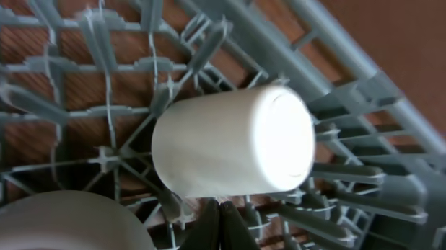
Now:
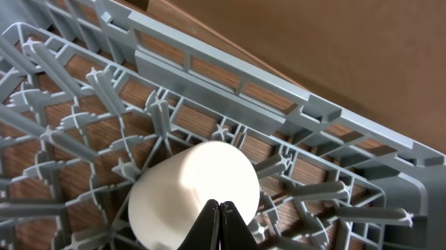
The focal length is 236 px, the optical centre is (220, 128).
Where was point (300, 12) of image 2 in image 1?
out of view
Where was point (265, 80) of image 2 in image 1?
[339, 41]
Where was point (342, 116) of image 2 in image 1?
[397, 104]
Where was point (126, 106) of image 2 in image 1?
[160, 22]
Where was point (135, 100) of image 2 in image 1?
[167, 21]
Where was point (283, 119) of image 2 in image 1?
[327, 92]
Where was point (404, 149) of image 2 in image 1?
[435, 153]
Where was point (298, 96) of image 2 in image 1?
[364, 70]
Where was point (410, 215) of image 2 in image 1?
[425, 214]
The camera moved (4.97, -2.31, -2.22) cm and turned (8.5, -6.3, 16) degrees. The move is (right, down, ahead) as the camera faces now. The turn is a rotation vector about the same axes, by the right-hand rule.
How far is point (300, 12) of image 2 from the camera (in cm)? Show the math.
In image 1: out of view, so can't triangulate
Depth ≈ 25.6 cm
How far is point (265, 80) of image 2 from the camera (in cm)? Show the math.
In image 1: (339, 41)
Lens distortion: small
With the camera's turn undone = (339, 41) rotated by (-8.5, 6.3, -16) degrees = (341, 42)
Disparity in x = 341 − 265 = 76 px
Pixels from centre = 341 − 220 = 121 px
Depth = (focal length × move right − pixels from centre × move ahead) ÷ disparity = (236 × 4.97 − 121 × (-2.22)) ÷ 76 = (1172.92 − (-268.62)) ÷ 76 = 1441.54 ÷ 76 = 19.0 cm
